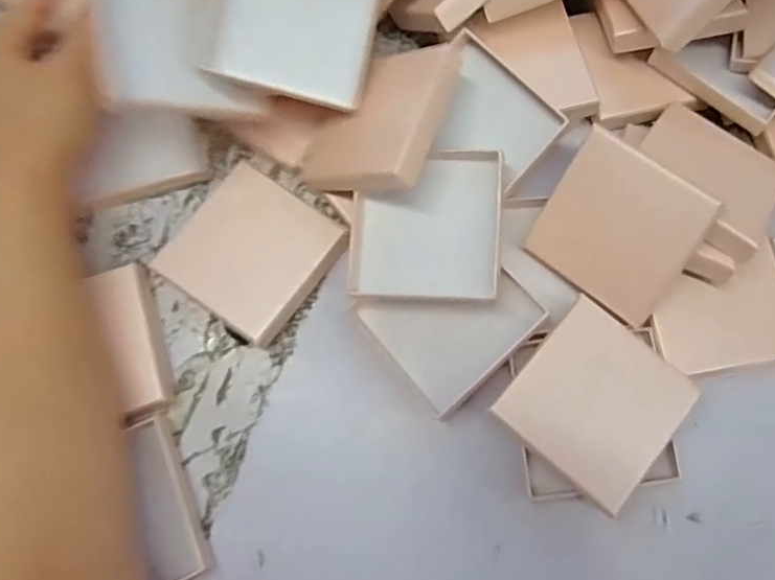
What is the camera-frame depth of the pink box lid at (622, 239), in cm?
34.1
